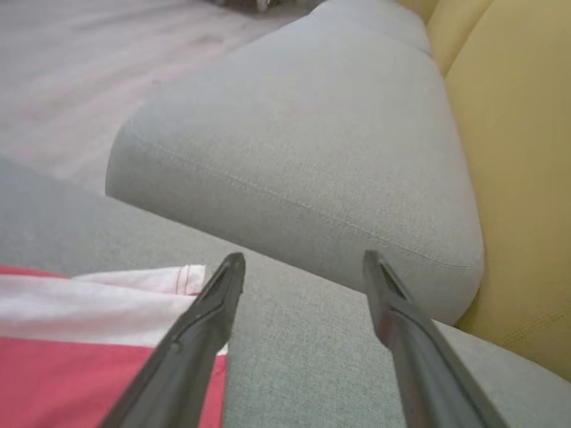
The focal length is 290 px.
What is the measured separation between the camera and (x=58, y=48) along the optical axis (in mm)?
1203

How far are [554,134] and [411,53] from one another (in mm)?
735

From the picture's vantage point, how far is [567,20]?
515mm

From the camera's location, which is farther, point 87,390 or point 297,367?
point 297,367

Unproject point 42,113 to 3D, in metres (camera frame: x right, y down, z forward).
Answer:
(-0.722, -0.299, 0.908)

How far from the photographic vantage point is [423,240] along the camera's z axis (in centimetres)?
38.0

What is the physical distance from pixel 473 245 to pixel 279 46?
1.880 ft

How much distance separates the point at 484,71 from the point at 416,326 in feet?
3.084

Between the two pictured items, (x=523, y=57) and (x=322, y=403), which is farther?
(x=523, y=57)

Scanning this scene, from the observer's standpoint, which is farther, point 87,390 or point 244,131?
point 244,131

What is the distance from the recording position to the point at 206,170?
380 millimetres

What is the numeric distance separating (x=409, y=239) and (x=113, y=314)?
33.4cm

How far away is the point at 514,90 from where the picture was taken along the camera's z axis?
22.65 inches

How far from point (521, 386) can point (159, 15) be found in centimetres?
215.0

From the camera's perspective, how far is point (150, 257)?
0.221 meters

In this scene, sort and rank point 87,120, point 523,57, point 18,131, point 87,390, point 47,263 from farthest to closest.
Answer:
point 87,120 > point 18,131 > point 523,57 > point 47,263 > point 87,390

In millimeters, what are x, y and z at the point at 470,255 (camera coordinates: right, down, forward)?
(252, 57, 384)

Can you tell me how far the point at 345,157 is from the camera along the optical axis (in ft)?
1.371

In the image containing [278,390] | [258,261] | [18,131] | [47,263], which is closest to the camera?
[278,390]

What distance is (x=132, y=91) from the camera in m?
1.097

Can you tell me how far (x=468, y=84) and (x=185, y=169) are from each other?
85.9 cm

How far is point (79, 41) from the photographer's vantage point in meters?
1.279

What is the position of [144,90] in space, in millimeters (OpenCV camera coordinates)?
(-512, -449, 1120)
